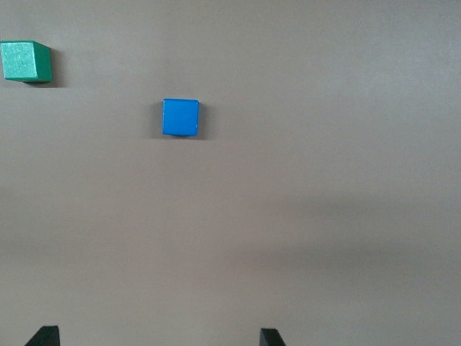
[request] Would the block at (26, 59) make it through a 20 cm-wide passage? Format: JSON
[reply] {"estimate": true}
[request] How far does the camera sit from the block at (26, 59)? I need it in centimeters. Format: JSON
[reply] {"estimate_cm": 46.9}
